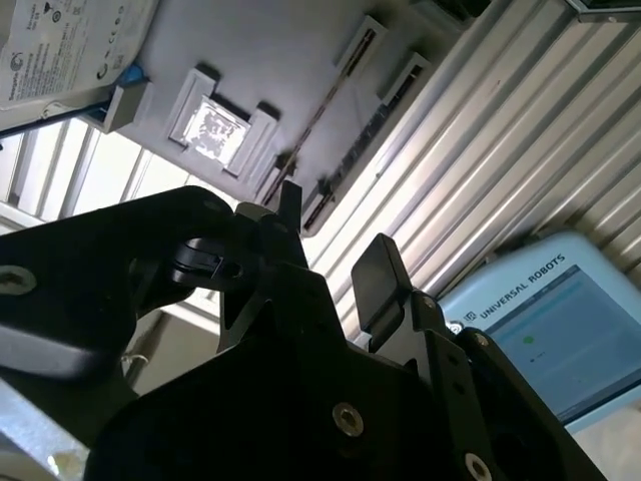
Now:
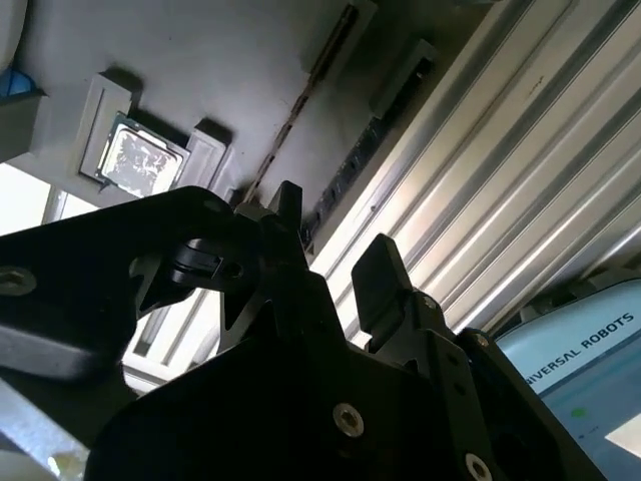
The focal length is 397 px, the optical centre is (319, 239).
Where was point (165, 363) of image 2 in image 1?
[210, 296]
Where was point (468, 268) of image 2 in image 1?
[447, 222]
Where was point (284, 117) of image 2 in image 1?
[320, 102]
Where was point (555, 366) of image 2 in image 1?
[510, 297]
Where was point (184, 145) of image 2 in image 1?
[247, 120]
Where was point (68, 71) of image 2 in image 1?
[169, 65]
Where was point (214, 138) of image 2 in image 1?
[269, 115]
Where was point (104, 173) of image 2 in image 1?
[188, 139]
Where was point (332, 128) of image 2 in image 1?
[351, 112]
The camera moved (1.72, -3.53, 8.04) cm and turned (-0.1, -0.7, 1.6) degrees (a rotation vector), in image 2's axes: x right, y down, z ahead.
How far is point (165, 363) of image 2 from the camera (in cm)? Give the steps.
Same point in image 1: (210, 296)
Lens distortion: small
With the camera's turn undone = (210, 296) rotated by (0.1, 0.7, -1.6) degrees = (217, 298)
Disparity in y = 298 − 363 = -65 px
Pixels from centre = 298 − 239 = 59 px
Depth = (focal length × move down − pixels from centre × move ahead) / disparity = (397 × (-3.53) − 59 × 8.04) / (-65) = (-1401.41 − 474.36) / (-65) = -1875.77 / (-65) = 28.9 cm
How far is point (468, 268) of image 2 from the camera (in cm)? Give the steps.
Same point in image 1: (447, 222)
Lens distortion: small
With the camera's turn undone = (447, 222) rotated by (0.1, 0.7, -1.6) degrees = (452, 218)
Disparity in y = 218 − 268 = -50 px
Pixels from centre = 218 − 239 = -21 px
Depth = (focal length × move down − pixels from centre × move ahead) / disparity = (397 × (-3.53) − (-21) × 8.04) / (-50) = (-1401.41 − (-168.84)) / (-50) = -1232.57 / (-50) = 24.7 cm
